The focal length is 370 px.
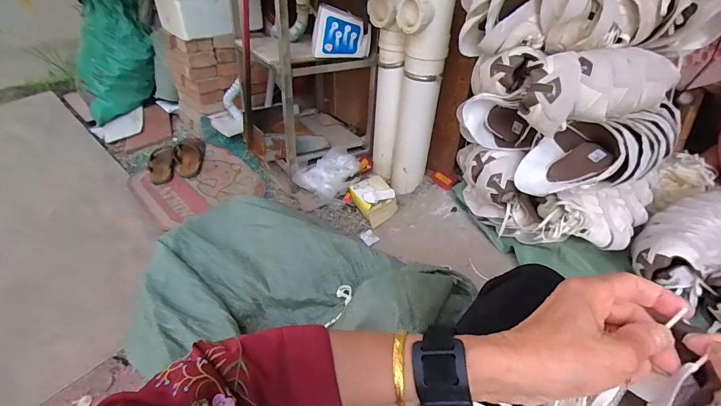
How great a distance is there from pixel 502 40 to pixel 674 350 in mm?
671

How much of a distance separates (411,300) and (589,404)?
332 mm

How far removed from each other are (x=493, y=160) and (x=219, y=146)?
108.0cm

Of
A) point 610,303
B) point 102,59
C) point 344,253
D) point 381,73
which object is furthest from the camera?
point 102,59

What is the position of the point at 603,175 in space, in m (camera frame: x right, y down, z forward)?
(0.489, -0.055, 0.743)

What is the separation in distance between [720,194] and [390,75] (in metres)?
0.882

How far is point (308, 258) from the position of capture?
84.1 centimetres

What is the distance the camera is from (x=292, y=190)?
1.270 m

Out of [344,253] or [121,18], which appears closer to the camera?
[344,253]

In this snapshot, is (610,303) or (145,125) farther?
(145,125)

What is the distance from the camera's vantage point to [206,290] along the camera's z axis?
77.8cm

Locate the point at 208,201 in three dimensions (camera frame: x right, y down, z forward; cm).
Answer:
(-52.4, -0.6, 127.5)

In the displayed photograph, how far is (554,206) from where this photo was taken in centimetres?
83.6

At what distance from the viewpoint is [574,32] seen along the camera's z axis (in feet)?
2.383

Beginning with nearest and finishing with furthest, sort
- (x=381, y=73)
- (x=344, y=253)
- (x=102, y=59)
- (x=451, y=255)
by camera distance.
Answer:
(x=344, y=253), (x=451, y=255), (x=381, y=73), (x=102, y=59)

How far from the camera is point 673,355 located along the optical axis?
0.256 metres

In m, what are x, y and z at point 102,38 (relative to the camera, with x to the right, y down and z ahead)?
(-1.127, -0.716, 1.613)

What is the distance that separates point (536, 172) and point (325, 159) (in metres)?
0.667

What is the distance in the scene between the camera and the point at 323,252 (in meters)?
0.844

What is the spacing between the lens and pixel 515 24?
29.31 inches

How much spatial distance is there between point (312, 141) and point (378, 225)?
1.219ft

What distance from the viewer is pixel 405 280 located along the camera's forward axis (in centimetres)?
66.0

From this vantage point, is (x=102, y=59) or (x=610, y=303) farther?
(x=102, y=59)
